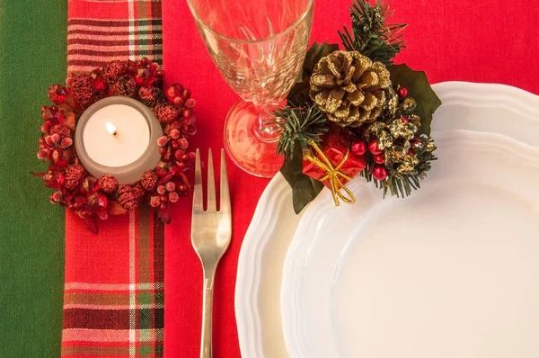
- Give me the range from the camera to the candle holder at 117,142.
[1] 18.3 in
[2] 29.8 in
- 1
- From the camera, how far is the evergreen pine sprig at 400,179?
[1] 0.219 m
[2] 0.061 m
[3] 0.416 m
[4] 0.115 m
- 3
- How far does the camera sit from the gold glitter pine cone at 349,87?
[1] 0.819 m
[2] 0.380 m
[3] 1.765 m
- 2
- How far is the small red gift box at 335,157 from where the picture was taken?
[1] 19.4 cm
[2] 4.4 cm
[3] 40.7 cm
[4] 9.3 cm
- 3
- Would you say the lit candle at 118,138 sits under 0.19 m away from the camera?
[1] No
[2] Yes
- 1
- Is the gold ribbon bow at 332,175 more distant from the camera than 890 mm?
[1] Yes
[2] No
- 2
